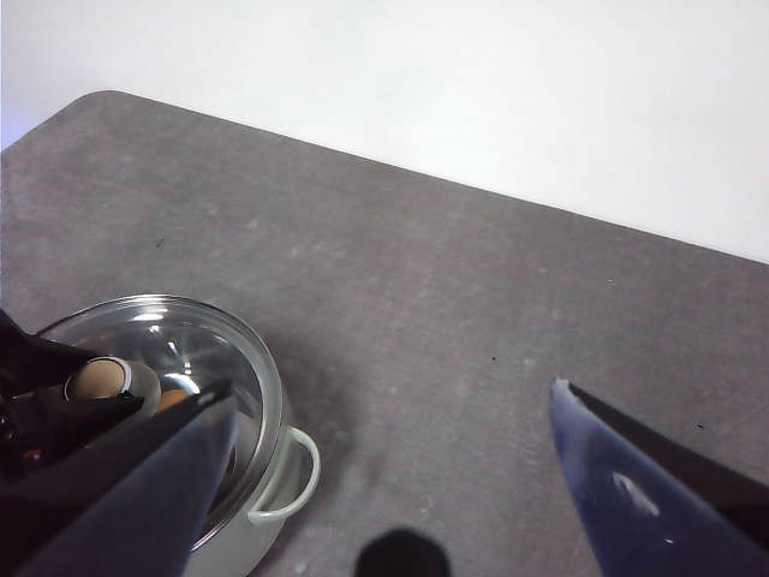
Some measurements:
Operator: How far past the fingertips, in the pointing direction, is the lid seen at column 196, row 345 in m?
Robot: 0.324 meters or so.
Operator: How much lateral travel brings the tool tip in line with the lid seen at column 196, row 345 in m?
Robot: 0.178 meters to the left, roughly.
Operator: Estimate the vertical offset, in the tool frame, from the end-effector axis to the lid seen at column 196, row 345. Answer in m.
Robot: Move 0.155 meters down.
